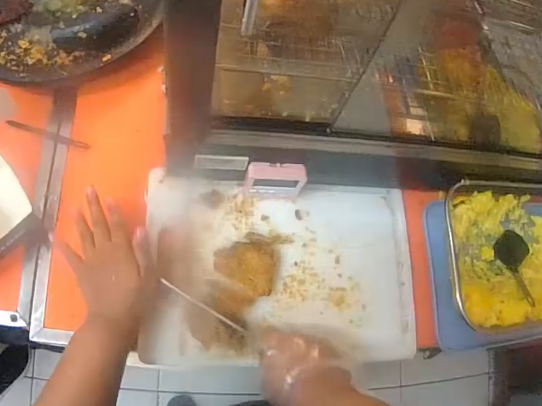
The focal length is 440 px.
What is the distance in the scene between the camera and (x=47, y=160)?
1.736 feet

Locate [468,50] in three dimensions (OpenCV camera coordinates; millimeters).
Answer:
(335, -241, 640)

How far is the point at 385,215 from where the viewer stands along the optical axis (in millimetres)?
592

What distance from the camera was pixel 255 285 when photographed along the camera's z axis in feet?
1.697

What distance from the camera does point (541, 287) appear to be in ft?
1.869

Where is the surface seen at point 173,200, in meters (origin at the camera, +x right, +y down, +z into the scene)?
(-0.119, -0.004, 0.532)

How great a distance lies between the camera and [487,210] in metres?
0.607

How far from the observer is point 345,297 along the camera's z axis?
1.763 feet

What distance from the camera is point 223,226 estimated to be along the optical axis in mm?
530

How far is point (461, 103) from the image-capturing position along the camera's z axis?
0.670m

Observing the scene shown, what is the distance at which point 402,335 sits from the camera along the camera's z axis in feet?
1.755
